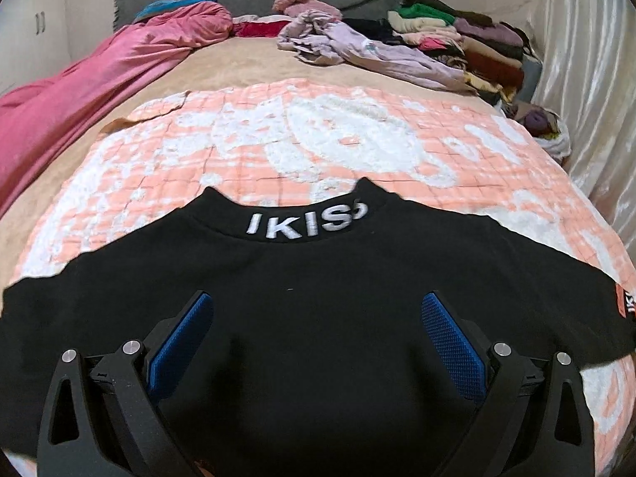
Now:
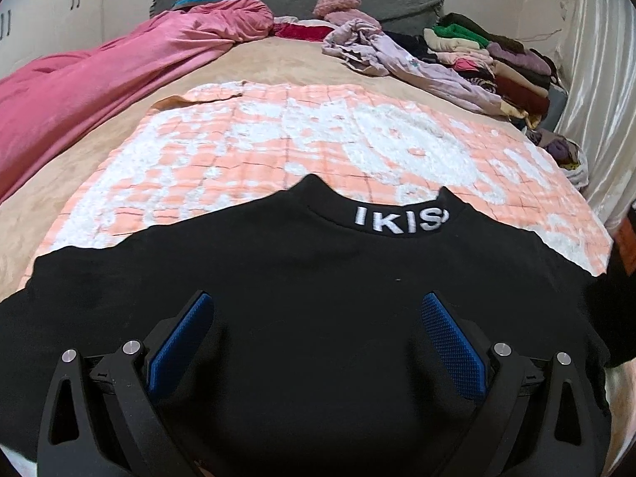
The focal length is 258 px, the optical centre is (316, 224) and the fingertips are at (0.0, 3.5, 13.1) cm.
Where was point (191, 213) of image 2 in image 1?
[115, 236]
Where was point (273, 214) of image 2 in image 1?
[172, 233]
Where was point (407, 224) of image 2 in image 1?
[306, 227]
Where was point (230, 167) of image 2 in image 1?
[154, 187]
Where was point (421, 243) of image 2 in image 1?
[324, 246]
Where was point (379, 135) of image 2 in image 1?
[310, 129]
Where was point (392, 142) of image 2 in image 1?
[323, 134]
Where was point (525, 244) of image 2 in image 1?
[472, 232]
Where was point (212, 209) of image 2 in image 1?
[130, 230]
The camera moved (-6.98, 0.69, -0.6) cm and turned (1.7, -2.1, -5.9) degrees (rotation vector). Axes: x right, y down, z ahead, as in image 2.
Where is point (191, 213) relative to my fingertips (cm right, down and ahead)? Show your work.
Same point in image 1: (115, 236)
Lens distortion: too large to triangulate
Depth by eye ≈ 18.6 cm
Right of the camera ≈ -9.8 cm
Down from the camera ≈ -0.8 cm
From the fingertips = (right, down, depth) − fingertips = (-9.8, -0.8, 18.6) − (0.0, 3.5, 13.1) = (-9.8, -4.3, 5.5) cm
Is that point where the fingertips would close? no
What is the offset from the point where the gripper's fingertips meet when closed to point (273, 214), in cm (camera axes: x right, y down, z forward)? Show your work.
Same point in image 1: (172, 233)
Lens distortion: too large to triangulate
Depth by eye ≈ 16.9 cm
Right of the camera = (x − centre x) × depth / focal length = (273 − 316) × 16.9 / 258 = -2.8 cm
Down from the camera = (y − centre y) × depth / focal length = (214 − 224) × 16.9 / 258 = -0.7 cm
From the fingertips = (right, down, depth) − fingertips = (-2.8, -0.7, 16.9) − (0.0, 3.5, 13.1) = (-2.8, -4.2, 3.8) cm
Is that point where the fingertips would close? no
